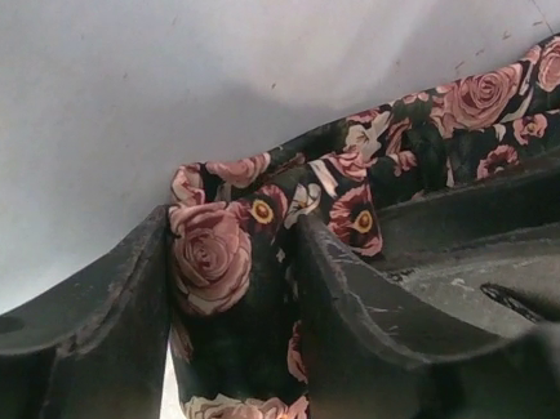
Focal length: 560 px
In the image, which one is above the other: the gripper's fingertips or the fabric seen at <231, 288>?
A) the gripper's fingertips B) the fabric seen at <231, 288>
A
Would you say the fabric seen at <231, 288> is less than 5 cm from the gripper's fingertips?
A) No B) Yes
B
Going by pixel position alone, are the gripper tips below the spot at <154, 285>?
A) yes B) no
B
